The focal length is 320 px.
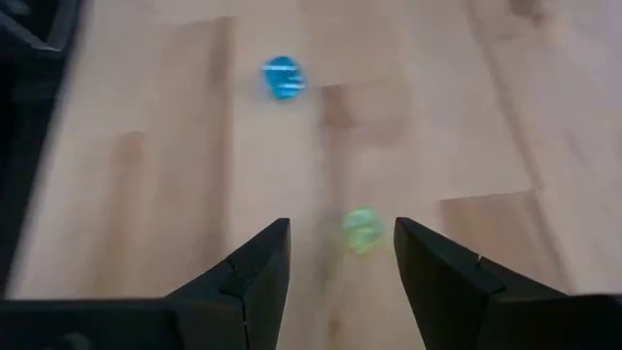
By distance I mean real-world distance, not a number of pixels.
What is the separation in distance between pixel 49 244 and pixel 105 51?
107 millimetres

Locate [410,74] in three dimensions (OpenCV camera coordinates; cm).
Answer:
(4.4, -4.7, 14.8)

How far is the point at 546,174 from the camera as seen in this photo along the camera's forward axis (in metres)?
0.124

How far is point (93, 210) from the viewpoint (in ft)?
0.458

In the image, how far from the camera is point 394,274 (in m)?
0.117

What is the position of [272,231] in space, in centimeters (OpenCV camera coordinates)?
(-1.3, 1.7, 9.2)

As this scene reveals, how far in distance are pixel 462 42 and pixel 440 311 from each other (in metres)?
0.131

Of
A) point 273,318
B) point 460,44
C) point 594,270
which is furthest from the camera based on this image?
point 460,44

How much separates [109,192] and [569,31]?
0.227 metres

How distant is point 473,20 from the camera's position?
0.156 meters

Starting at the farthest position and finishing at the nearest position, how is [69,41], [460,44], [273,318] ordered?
[69,41]
[460,44]
[273,318]

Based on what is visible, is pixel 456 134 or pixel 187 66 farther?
pixel 187 66

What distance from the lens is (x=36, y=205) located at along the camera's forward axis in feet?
0.471

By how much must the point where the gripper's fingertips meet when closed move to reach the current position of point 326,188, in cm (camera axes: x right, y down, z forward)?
(-0.7, -1.3, 2.3)

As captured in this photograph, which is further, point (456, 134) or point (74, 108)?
point (74, 108)

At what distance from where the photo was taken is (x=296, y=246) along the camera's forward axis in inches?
4.88

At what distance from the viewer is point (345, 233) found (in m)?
0.124

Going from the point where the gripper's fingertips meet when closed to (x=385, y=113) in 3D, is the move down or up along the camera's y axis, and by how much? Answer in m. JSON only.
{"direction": "up", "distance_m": 0.046}

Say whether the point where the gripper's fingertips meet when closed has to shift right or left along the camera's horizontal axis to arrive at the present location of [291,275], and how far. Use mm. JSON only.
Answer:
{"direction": "left", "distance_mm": 21}

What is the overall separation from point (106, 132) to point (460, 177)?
16.6 cm

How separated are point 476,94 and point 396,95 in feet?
0.117

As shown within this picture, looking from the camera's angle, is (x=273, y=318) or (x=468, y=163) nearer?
(x=273, y=318)

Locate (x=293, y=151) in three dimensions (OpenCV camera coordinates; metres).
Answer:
(-0.010, -0.010, 0.140)

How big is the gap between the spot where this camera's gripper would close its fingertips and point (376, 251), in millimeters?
20

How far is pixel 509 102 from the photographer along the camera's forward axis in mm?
137

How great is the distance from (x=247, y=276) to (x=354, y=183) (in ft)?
0.245

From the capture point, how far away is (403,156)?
133mm
